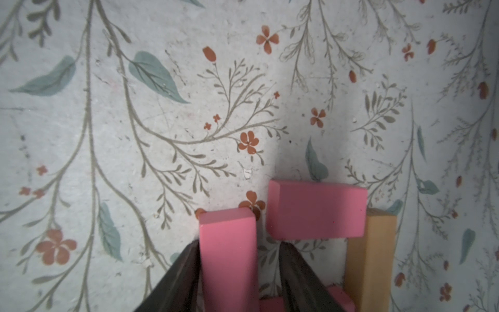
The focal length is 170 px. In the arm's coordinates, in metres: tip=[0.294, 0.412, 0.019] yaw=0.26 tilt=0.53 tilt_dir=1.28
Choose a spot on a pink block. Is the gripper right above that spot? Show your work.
Pink block: at (227, 228)
Where the gripper would land: (243, 252)
Offset right in the image ≈ -0.011 m
Offset up in the image ≈ 0.017 m
Image right, in the arm's axes = (cos(yaw), sin(yaw)) = (cos(0.26), sin(0.26)) = (0.966, 0.257)
Image up, in the arm's axes = (-sin(yaw), cos(yaw)) = (-0.257, 0.966)
Move = offset right × image right + offset up × image up = -0.011 × (0.966, 0.257) + 0.017 × (-0.257, 0.966) = (-0.015, 0.014) m
Goal = tip + move = (0.294, 0.412) + (-0.015, 0.014) = (0.279, 0.426) m
Distance to move = √((-0.015)² + 0.014²) = 0.021 m
Lined up (within 0.02 m)? 0.021 ≥ 0.02, so no
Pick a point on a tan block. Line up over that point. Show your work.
Tan block: at (371, 249)
Where the gripper would land: (243, 252)
Offset right in the image ≈ 0.084 m
Offset up in the image ≈ -0.006 m
Image right, in the arm's axes = (cos(yaw), sin(yaw)) = (cos(0.26), sin(0.26)) = (0.966, 0.257)
Image up, in the arm's axes = (-sin(yaw), cos(yaw)) = (-0.257, 0.966)
Move = offset right × image right + offset up × image up = 0.084 × (0.966, 0.257) + (-0.006) × (-0.257, 0.966) = (0.083, 0.016) m
Goal = tip + move = (0.294, 0.412) + (0.083, 0.016) = (0.377, 0.428) m
Distance to move = √(0.083² + 0.016²) = 0.085 m
Lined up before the move (within 0.02 m)? 0.085 ≥ 0.02, so no
